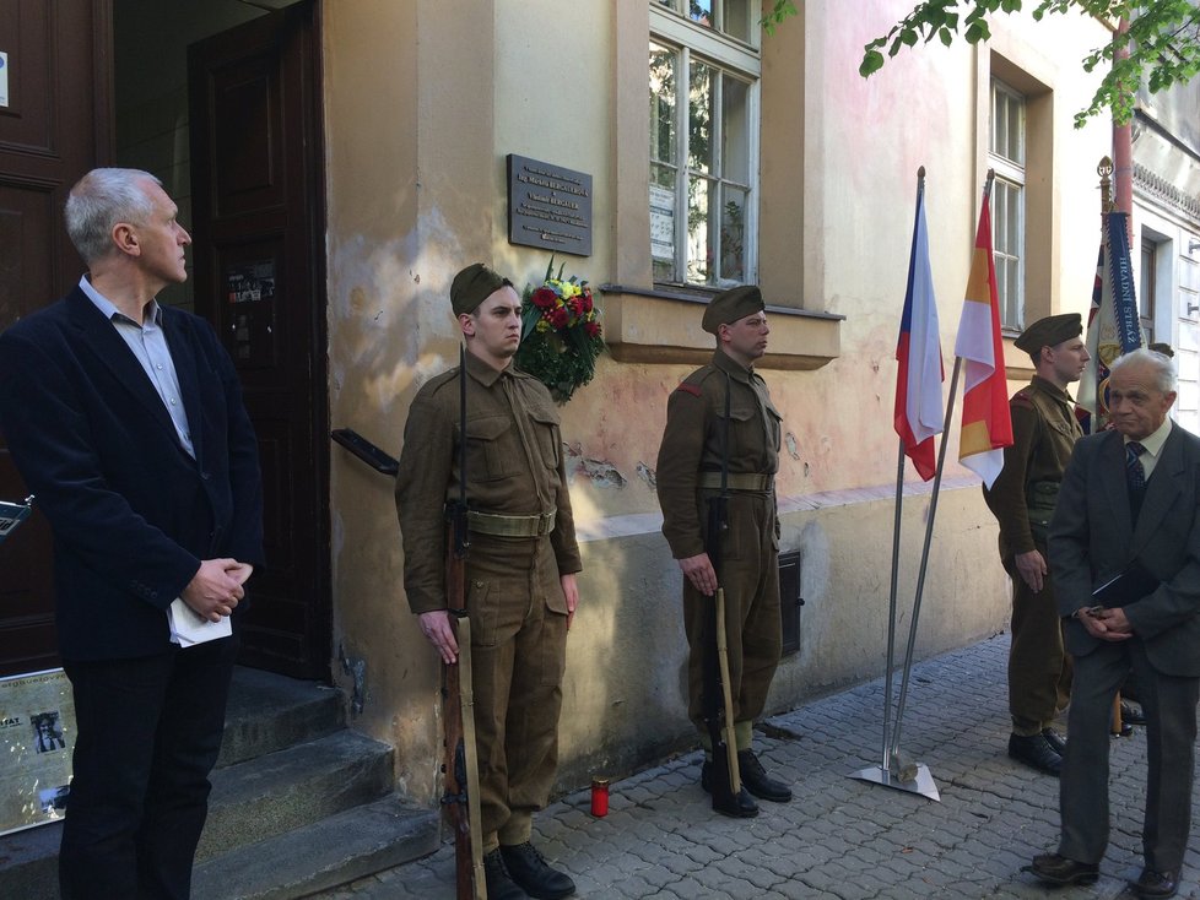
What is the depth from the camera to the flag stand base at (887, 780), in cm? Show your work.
Opposite edges: (848, 775), (940, 800)
True size parallel to the image plane ~ 40.4 cm
Apparent size = sqrt((940 - 848)**2 + (800 - 775)**2) = 95 px
Focal length ~ 1070 px
Distance from the camera = focal length * true size / apparent size = 1070 * 40.4 / 95 = 455.0 cm
